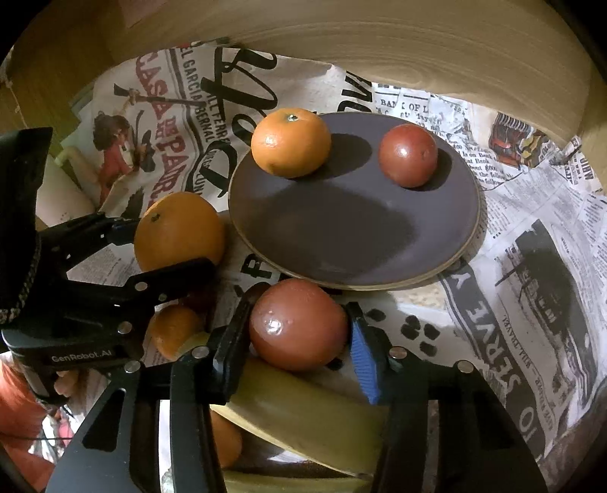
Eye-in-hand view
Question: Could you estimate how far the surface at column 259, row 162 is from the camera? (Unit: inches)
Answer: It's about 6.8 inches away.

Question: Compare the depth of the surface at column 273, row 197 and the surface at column 310, row 51; which is closer to the camera?
Answer: The surface at column 273, row 197 is closer.

Question: What distance is the surface at column 251, row 449 from the camera at? (Unit: inches)
Answer: Its depth is about 3.6 inches.

Question: What's the z-distance of the surface at column 370, row 365 from the camera? (Unit: inches)
Answer: Depth: 2.8 inches.

Question: i need the depth for the surface at column 410, row 136
(Unit: inches)
Answer: Around 5.4 inches.

